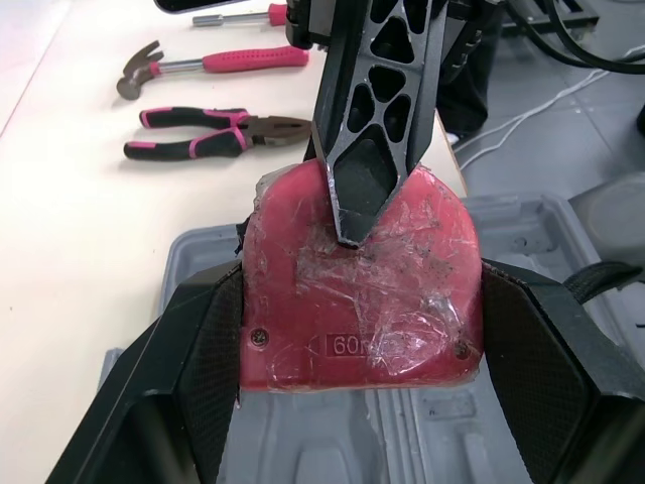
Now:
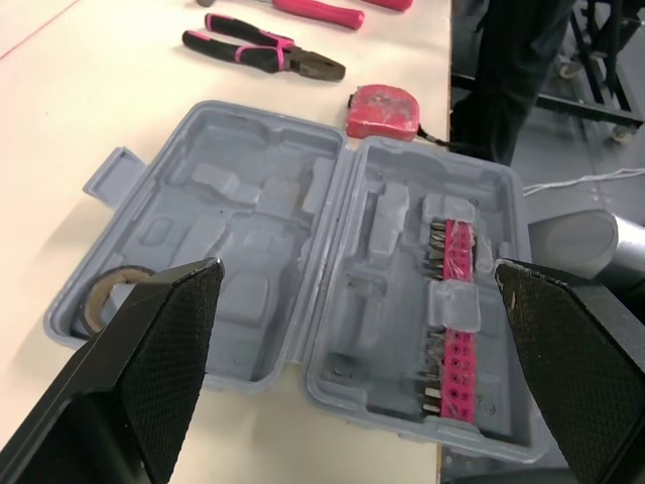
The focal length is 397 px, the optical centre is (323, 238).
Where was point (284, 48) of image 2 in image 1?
[239, 124]
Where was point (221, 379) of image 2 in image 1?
out of view
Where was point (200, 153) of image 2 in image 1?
hidden
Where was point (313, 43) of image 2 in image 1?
[266, 101]
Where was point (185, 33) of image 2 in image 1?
[126, 146]
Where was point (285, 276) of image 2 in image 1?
[358, 435]
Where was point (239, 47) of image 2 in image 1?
[191, 142]
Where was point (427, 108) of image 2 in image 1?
hidden
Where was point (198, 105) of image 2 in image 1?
[175, 242]
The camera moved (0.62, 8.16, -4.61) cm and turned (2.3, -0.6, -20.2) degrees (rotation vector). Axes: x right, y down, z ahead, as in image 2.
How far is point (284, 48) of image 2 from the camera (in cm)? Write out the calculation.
Same point in image 1: (239, 124)
Lens distortion: small
Corrected for the turn = (239, 124) rotated by (-2.3, 0.6, 20.2) degrees = (285, 120)
Disparity in y = 120 − 48 = 72 px
Pixels from centre = 120 − 238 = -118 px
Depth = (focal length × move down − pixels from centre × move ahead) ÷ disparity = (397 × 8.16 − (-118) × (-4.61)) ÷ 72 = (3239.52 − 543.98) ÷ 72 = 2695.54 ÷ 72 = 37.4 cm
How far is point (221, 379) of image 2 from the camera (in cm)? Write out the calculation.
Same point in image 1: out of view, so can't triangulate
Depth ≈ 18.6 cm
